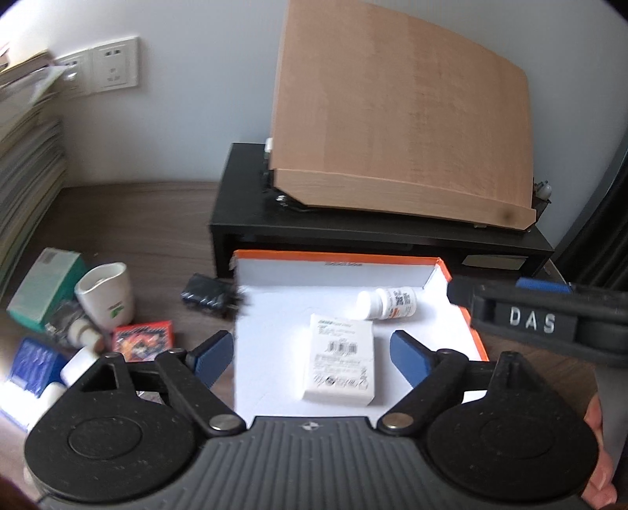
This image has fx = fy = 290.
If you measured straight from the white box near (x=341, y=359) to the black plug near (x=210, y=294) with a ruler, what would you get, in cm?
13

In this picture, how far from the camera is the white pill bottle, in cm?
28

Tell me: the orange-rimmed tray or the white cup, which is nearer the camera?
white cup

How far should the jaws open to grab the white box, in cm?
5

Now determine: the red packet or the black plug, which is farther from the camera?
black plug

